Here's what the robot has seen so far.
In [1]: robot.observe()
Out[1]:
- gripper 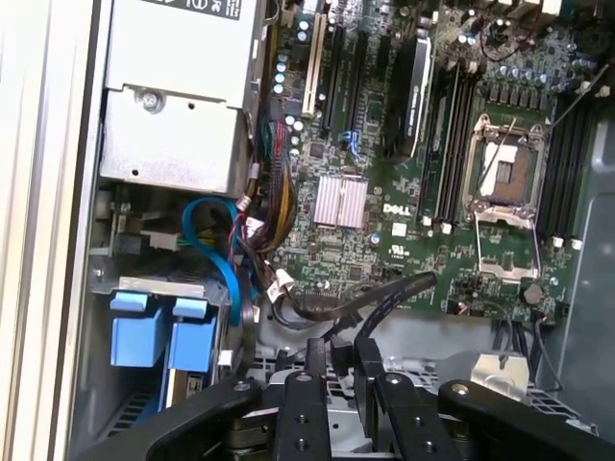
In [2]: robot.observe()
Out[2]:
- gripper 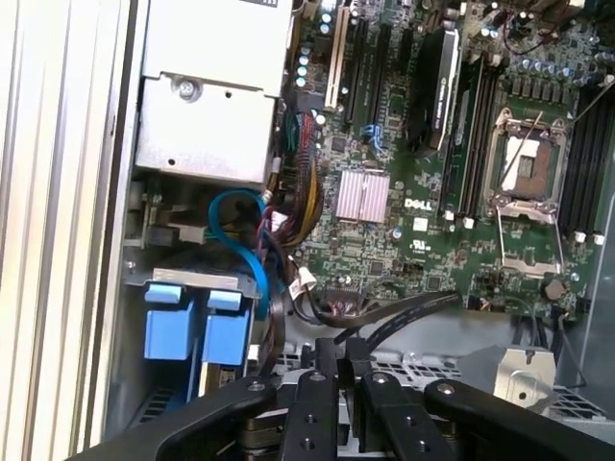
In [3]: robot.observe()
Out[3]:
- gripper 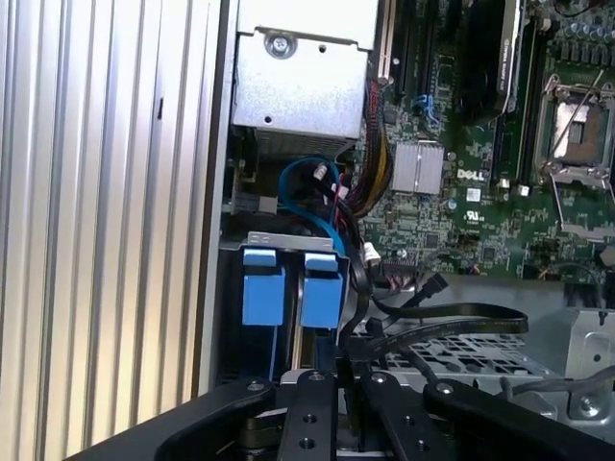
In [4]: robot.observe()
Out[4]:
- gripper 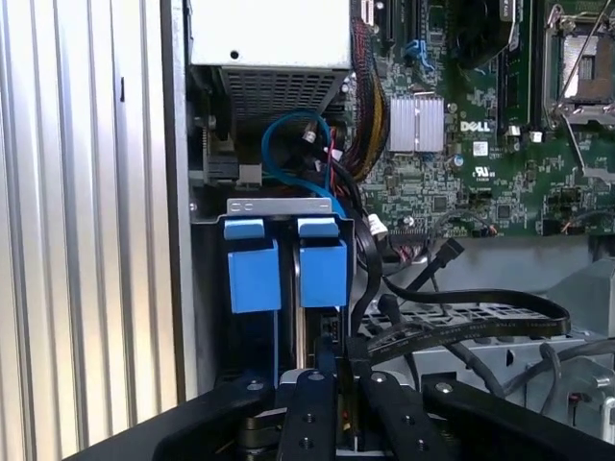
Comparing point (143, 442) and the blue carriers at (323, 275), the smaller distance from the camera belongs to point (143, 442).
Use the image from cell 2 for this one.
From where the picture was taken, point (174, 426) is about 9cm away.
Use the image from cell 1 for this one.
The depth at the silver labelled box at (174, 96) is 18cm.
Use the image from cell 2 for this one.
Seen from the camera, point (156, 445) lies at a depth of 9cm.
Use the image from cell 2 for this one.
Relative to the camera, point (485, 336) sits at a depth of 38cm.
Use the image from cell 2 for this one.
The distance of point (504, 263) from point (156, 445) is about 31cm.
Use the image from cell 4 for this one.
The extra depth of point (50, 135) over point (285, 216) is 12cm.
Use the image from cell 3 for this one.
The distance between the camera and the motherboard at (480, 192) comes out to 35cm.
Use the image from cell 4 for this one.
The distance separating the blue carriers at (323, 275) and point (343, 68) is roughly 8cm.
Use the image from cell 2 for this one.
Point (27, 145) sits 17cm from the camera.
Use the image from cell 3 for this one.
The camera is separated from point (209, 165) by 17cm.
